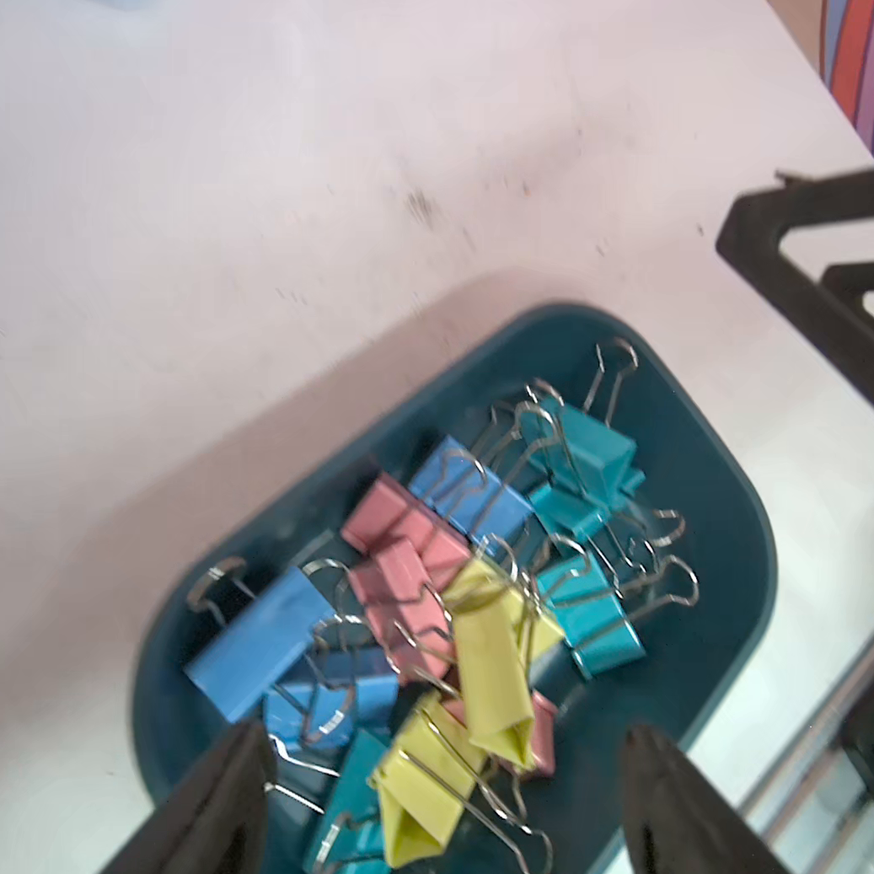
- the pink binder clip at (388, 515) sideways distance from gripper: 0.022 meters to the left
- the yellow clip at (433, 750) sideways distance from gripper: 0.002 meters to the left
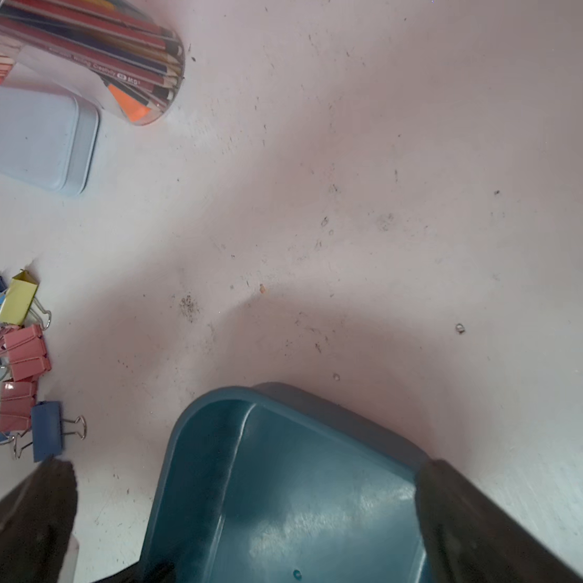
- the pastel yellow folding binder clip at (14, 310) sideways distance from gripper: 0.272 meters to the left
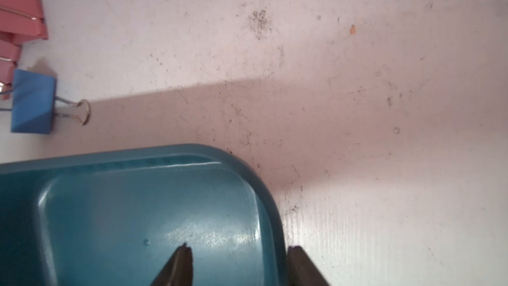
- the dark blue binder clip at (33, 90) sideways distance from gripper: 0.192 meters to the left
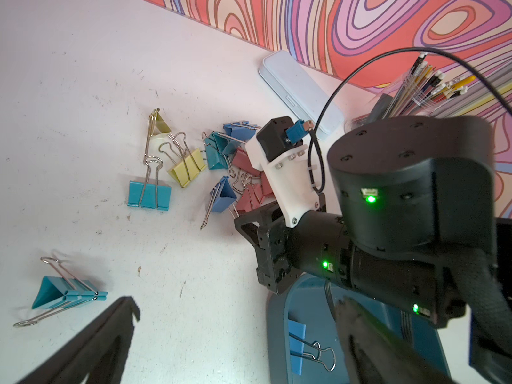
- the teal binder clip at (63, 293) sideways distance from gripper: 0.149 meters to the left
